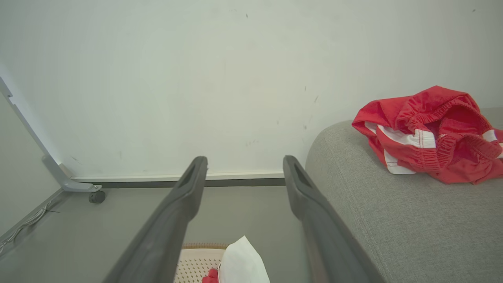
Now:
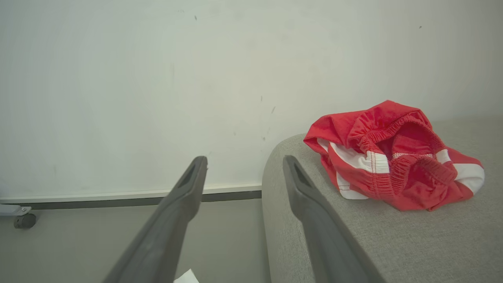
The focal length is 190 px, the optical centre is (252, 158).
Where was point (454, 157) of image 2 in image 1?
[500, 137]
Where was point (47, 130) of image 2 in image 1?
[118, 120]
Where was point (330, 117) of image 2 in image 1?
[378, 102]
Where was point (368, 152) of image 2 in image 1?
[416, 130]
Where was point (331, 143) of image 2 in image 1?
[378, 125]
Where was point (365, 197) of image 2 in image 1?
[412, 172]
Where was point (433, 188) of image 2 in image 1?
[477, 162]
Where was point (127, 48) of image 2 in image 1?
[188, 47]
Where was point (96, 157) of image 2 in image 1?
[157, 143]
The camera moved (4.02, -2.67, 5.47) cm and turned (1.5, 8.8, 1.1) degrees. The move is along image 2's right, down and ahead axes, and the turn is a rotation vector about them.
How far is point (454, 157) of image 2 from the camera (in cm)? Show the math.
Match in image 1: (500, 137)
Lens distortion: too large to triangulate
Estimated depth ≈ 22.8 cm
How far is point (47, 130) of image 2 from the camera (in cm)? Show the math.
Match in image 1: (118, 120)
Lens distortion: too large to triangulate
Estimated depth ≈ 56.6 cm
